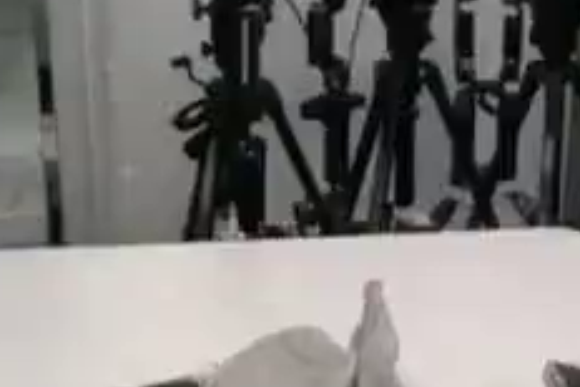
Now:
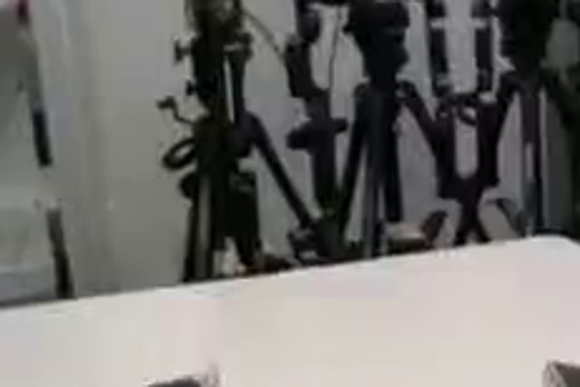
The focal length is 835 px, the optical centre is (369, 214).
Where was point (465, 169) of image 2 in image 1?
[482, 158]
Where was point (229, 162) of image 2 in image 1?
[239, 126]
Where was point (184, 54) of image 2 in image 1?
[202, 11]
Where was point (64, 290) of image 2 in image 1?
[55, 238]
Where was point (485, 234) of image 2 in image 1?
[498, 224]
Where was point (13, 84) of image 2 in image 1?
[23, 27]
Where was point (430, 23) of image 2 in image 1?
[459, 5]
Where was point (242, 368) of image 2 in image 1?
[220, 335]
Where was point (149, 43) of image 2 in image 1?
out of view
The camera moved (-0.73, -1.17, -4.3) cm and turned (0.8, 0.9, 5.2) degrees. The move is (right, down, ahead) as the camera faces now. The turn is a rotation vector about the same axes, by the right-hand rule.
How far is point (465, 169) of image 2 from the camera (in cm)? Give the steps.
Match in image 1: (482, 158)
Lens distortion: small
Corrected for the turn = (482, 158) rotated by (-0.8, -0.9, -5.2) degrees = (464, 160)
Disparity in y = 160 − 169 = -9 px, too small to triangulate
Depth by eye ≈ 151.0 cm
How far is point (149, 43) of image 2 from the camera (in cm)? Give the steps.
Match in image 1: out of view, so can't triangulate
Depth by eye ≈ 161.2 cm
